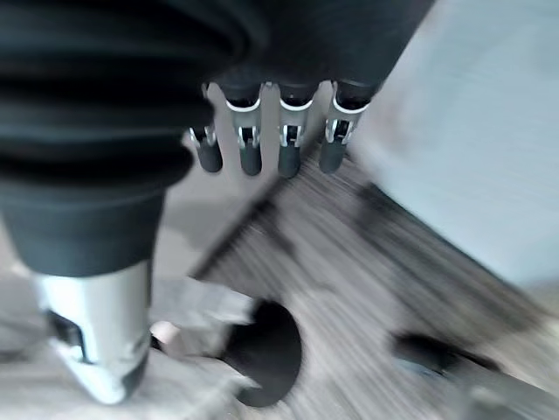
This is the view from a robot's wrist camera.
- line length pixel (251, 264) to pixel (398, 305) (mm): 435
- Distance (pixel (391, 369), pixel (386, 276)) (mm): 221
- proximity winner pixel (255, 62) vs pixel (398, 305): pixel (255, 62)
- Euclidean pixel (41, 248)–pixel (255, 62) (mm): 86
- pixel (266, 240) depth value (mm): 897
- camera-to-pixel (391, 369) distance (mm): 670
